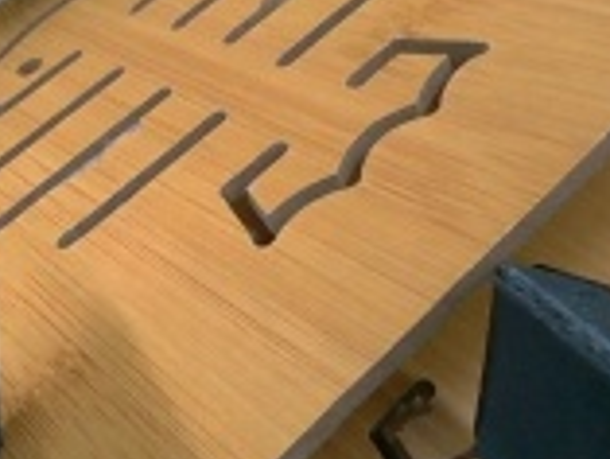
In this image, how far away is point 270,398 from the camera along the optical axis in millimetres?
100

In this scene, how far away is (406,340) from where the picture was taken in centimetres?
10.3

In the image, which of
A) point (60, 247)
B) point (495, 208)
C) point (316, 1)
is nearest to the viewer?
point (495, 208)

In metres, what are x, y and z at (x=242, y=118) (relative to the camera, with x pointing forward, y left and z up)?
(0.136, 0.010, 0.018)

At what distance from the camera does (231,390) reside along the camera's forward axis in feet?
0.334

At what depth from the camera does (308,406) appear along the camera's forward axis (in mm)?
98

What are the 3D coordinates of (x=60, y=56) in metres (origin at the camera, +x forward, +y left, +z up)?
(0.165, 0.049, 0.035)

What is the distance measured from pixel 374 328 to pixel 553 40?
0.178ft

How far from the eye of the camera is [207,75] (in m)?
0.147

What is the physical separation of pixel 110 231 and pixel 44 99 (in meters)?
0.044

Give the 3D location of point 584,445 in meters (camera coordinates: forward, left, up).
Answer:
(0.082, -0.025, -0.020)

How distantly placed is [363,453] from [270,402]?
0.030 meters

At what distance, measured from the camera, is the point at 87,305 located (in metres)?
0.118

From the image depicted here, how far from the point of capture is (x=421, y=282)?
0.347 ft

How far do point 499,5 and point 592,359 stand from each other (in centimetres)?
7.4

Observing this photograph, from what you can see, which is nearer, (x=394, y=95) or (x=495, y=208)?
(x=495, y=208)

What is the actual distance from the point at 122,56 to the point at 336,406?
0.089 meters

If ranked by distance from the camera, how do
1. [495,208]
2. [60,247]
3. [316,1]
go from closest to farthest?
[495,208] < [60,247] < [316,1]

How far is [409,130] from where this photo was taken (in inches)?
4.91

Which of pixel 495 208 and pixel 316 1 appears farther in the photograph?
pixel 316 1

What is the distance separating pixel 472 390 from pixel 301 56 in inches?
2.37

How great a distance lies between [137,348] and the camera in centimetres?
11.0
